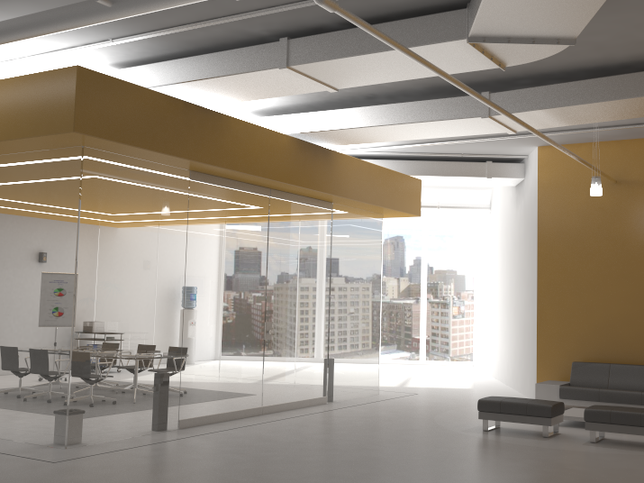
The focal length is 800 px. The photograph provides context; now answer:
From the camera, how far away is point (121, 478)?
7330 mm

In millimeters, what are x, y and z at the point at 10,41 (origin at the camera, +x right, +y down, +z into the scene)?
(-2886, -1854, 7580)

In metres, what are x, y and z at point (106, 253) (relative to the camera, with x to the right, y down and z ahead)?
(-2.44, 0.14, 9.24)

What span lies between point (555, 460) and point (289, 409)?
15.5 feet

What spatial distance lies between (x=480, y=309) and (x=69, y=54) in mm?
13755

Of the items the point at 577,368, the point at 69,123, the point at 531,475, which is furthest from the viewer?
the point at 577,368

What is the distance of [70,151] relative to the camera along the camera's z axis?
9067 millimetres

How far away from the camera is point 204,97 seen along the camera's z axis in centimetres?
994

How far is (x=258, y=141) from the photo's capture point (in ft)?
35.4

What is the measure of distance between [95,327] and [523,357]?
867cm

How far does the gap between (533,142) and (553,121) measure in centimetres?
370

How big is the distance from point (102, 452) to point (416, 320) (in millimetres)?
14242

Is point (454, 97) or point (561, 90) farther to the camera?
point (454, 97)

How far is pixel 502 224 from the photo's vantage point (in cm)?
1765

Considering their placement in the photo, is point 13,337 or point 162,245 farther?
point 162,245

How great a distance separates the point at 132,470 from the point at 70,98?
377cm

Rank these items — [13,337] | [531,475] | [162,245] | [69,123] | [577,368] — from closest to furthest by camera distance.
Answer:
[531,475] < [69,123] < [13,337] < [162,245] < [577,368]

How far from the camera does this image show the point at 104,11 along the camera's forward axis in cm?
678

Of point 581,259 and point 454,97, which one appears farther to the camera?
point 581,259

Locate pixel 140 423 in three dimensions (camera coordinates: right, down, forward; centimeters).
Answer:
(-215, 216, 962)

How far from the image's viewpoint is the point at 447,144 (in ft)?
46.5

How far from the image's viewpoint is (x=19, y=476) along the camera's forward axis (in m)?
7.39

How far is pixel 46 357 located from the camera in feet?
29.5
